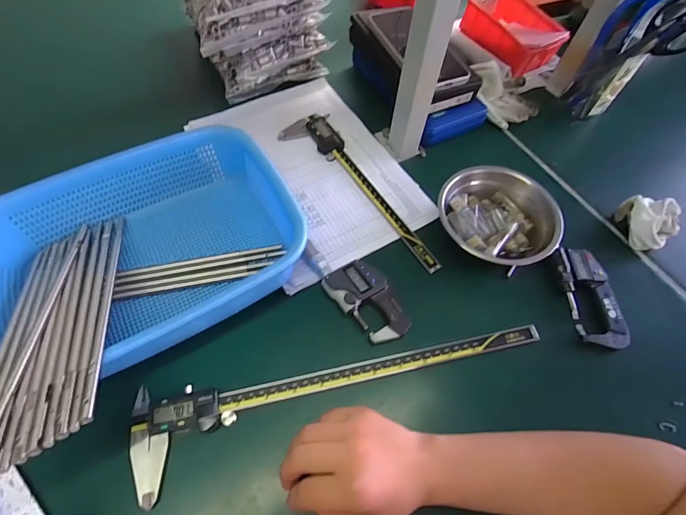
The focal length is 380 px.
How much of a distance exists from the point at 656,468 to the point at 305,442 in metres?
0.26

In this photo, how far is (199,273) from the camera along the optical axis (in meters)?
0.39

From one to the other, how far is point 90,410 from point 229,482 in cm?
13.0

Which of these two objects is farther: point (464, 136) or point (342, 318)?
point (464, 136)

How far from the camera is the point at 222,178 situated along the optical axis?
0.46 meters

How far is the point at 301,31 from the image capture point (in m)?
0.52

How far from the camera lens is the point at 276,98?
545mm

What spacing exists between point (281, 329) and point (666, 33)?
567 mm

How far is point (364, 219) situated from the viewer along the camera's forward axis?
451 millimetres

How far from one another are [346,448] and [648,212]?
0.41 meters

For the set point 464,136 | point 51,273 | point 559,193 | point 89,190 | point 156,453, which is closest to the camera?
point 156,453

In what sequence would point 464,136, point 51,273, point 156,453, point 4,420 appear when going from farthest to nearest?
1. point 464,136
2. point 51,273
3. point 156,453
4. point 4,420

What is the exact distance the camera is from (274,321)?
0.39m

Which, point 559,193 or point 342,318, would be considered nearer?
point 342,318

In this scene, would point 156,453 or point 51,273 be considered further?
point 51,273

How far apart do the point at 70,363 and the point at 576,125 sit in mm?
702

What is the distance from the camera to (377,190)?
0.47 meters

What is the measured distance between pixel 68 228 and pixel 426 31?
16.65 inches

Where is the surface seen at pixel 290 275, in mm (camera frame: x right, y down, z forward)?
(-56, 19, 400)

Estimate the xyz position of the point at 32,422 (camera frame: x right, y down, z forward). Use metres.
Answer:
(-0.203, 0.108, 0.247)

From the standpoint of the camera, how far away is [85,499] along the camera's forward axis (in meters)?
0.30

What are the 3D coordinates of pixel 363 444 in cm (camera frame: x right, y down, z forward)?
(1.5, 13.6, 27.5)

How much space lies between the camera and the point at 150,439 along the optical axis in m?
0.32
